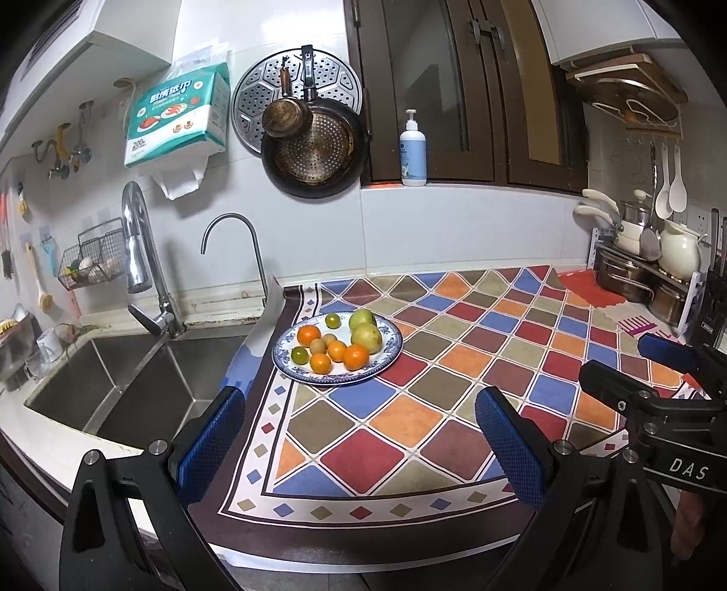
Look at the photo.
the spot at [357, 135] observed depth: 49.7 centimeters
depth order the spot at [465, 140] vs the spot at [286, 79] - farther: the spot at [465, 140]
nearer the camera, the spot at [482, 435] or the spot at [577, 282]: the spot at [482, 435]
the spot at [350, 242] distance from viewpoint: 63.9 centimeters
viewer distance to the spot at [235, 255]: 62.9 centimeters
